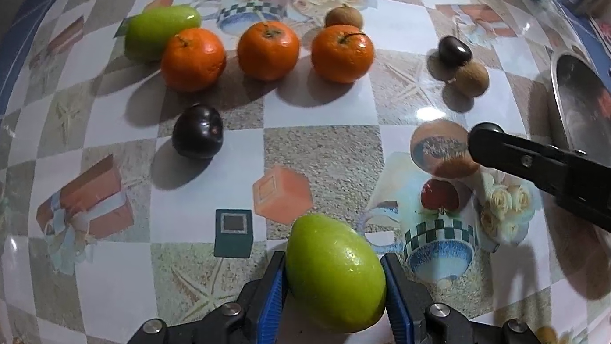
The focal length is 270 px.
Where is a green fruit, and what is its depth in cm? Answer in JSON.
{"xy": [336, 273], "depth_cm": 9.2}
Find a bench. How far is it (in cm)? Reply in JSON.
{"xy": [414, 89], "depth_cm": 16.6}
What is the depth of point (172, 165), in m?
0.132
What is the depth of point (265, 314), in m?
0.074
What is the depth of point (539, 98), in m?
0.191
